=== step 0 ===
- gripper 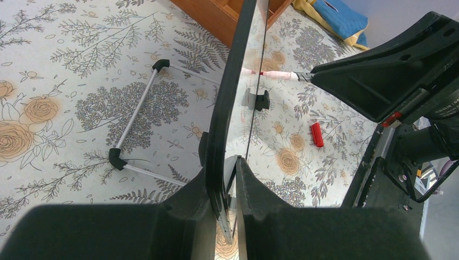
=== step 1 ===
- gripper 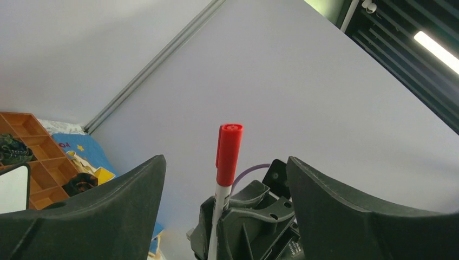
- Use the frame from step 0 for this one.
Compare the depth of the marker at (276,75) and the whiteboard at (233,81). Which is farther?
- It would be the marker.
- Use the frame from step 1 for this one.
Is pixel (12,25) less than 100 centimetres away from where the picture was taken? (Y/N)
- Y.
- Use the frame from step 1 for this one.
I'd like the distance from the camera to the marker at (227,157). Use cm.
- Roughly 12.7 centimetres.
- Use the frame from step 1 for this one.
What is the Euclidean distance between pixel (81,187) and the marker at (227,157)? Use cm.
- I get 65.2 centimetres.
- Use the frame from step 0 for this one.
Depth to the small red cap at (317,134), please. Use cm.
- Looks like 38.4 centimetres.
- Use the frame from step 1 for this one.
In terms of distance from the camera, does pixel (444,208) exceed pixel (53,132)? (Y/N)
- N.
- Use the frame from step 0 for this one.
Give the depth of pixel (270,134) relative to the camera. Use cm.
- 35.2 centimetres.
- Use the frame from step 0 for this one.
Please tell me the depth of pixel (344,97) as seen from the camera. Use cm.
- The camera is 23.9 centimetres from pixel (344,97).
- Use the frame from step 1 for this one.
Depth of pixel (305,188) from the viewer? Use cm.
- 11.2 centimetres, roughly.
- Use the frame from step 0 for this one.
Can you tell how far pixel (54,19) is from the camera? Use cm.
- 28.0 centimetres.
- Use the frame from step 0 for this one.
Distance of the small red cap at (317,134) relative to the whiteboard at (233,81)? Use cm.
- The distance is about 33.4 centimetres.
